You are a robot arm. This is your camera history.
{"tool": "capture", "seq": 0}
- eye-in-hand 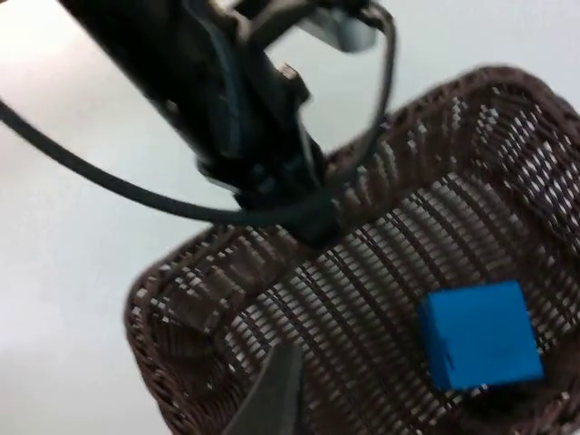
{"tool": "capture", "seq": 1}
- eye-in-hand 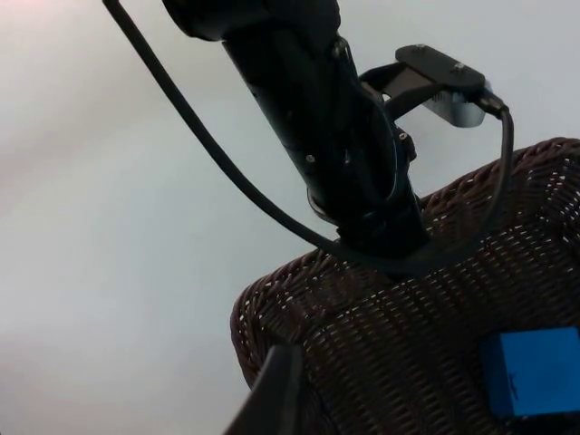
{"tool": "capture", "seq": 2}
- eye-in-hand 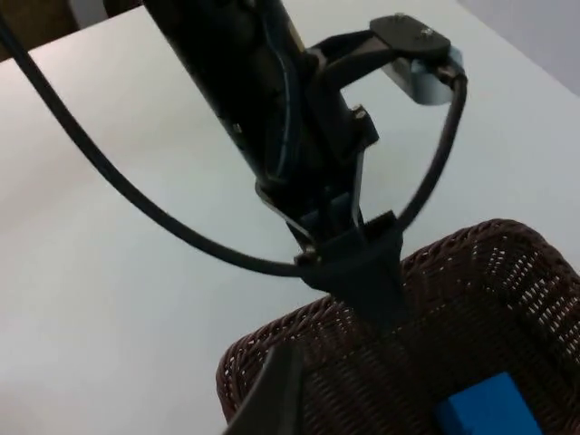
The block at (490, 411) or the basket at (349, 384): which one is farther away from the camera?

basket

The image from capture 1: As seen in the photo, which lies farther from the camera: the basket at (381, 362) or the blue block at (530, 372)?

basket

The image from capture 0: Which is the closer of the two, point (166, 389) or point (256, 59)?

point (256, 59)

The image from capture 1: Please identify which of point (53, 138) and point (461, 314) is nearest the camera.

point (461, 314)

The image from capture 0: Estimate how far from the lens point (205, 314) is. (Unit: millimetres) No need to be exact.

404

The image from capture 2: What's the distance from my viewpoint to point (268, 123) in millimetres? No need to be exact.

268

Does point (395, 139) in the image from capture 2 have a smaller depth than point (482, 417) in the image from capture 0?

nope

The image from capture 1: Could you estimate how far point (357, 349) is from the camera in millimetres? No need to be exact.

416

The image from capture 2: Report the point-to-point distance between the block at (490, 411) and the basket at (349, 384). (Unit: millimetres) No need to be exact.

113

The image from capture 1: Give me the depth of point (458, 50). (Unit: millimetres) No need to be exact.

542

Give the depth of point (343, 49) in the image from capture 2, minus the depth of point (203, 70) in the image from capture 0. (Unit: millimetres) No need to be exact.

38

